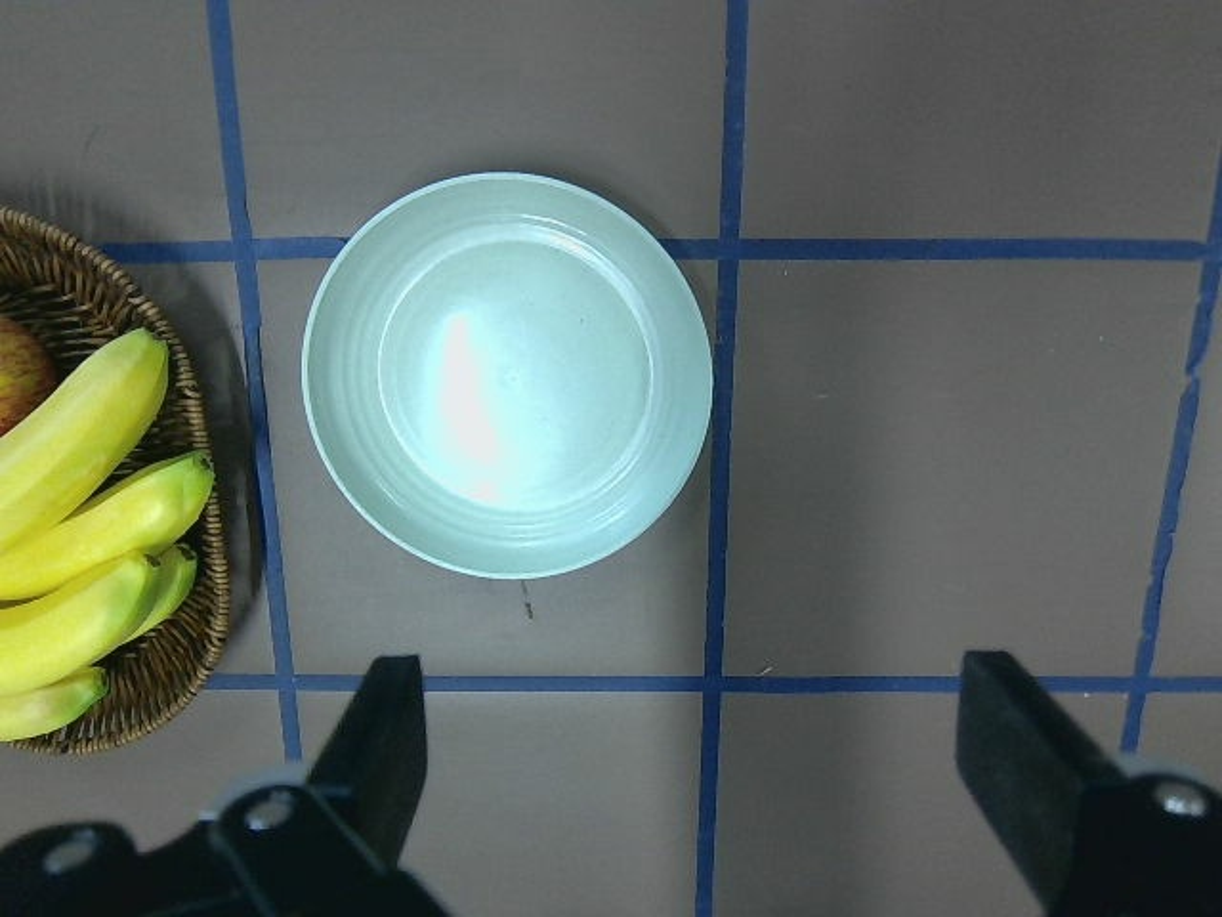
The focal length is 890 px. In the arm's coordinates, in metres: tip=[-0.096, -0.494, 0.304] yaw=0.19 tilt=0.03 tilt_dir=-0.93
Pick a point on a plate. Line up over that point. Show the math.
Plate: at (506, 367)
Going straight down, the gripper lands at: (653, 395)
Error right in the image ≈ -0.074 m
Error up in the image ≈ 0.014 m
Image right, in the arm's axes = (cos(yaw), sin(yaw)) = (cos(0.19), sin(0.19)) = (0.982, 0.189)
Image up, in the arm's axes = (-sin(yaw), cos(yaw)) = (-0.189, 0.982)
Move = error right × image right + error up × image up = -0.074 × (0.982, 0.189) + 0.014 × (-0.189, 0.982) = (-0.075, 0.000) m
Target = tip + move = (-0.096, -0.494) + (-0.075, 0.000) = (-0.171, -0.494) m
Distance to move = √((-0.075)² + 0.000²) = 0.075 m
Lined up before the move (within 0.02 m)? 0.075 ≥ 0.02, so no
